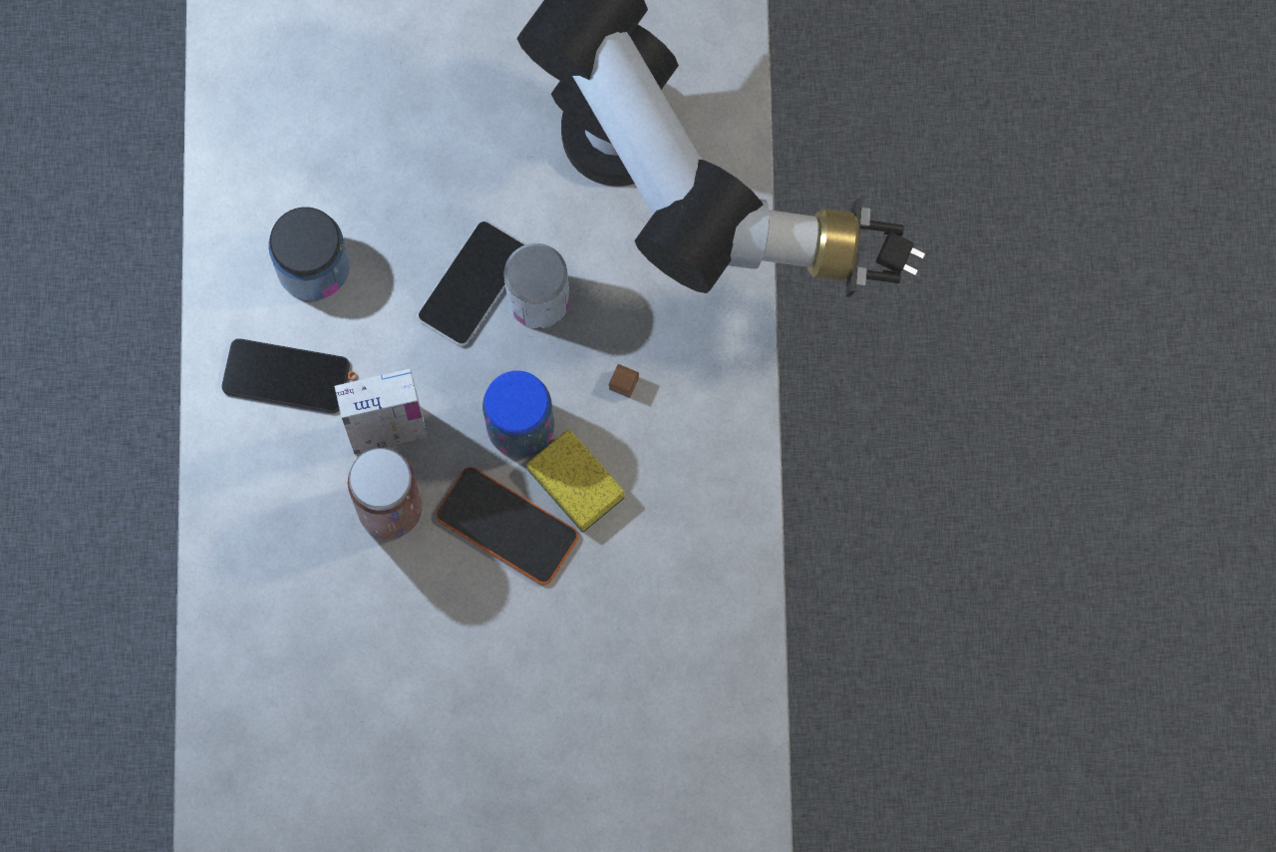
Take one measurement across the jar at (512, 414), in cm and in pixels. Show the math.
Real span ≈ 7.8 cm
Opposite edges: (485, 420), (551, 407)
Span in pixels = √((551 − 485)² + (420 − 407)²) = 67 px
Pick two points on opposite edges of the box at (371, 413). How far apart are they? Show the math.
Real span ≈ 9.0 cm
Opposite edges: (342, 420), (419, 402)
Span in pixels = √((419 − 342)² + (420 − 402)²) = 79 px
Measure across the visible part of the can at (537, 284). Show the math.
Real span ≈ 7.2 cm
Opposite edges: (506, 288), (568, 282)
Span in pixels = √((568 − 506)² + (288 − 282)²) = 62 px
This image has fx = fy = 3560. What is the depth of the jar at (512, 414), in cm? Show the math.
Distance = focal length × real span / span in pixels = 3560 × 7.8 / 67 = 414.4 cm
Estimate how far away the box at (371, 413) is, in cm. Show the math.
Distance = focal length × real span / span in pixels = 3560 × 9.0 / 79 = 405.6 cm
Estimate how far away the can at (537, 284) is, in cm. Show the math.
Distance = focal length × real span / span in pixels = 3560 × 7.2 / 62 = 413.4 cm
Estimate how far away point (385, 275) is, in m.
4.267
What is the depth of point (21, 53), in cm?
507.7
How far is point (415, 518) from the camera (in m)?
4.155
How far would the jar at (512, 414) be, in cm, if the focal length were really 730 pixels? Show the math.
Distance = focal length × real span / span in pixels = 730 × 7.8 / 67 = 85.0 cm
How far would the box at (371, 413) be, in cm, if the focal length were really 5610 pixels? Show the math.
Distance = focal length × real span / span in pixels = 5610 × 9.0 / 79 = 639.1 cm
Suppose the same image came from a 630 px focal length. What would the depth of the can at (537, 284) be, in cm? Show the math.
Distance = focal length × real span / span in pixels = 630 × 7.2 / 62 = 73.2 cm
